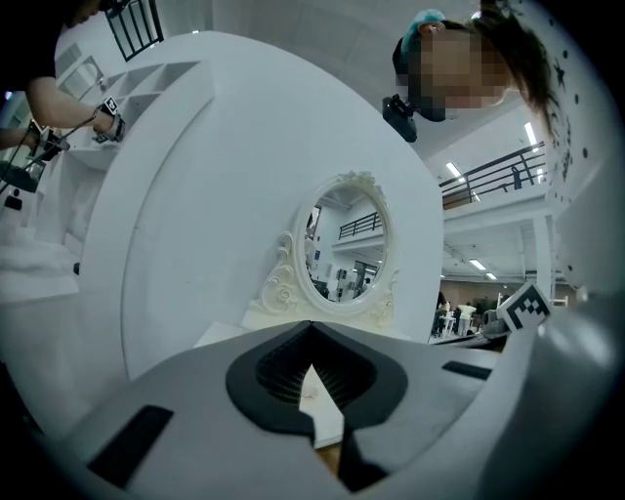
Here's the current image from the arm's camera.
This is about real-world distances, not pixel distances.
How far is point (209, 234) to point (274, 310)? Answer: 15.7 inches
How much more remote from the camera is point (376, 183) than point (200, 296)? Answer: 8.2 inches
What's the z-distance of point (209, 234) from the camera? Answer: 20.6 inches
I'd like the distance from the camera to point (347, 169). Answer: 28.3 inches
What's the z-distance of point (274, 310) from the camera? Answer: 20.9 inches
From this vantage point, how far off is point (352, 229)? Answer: 27.8 inches
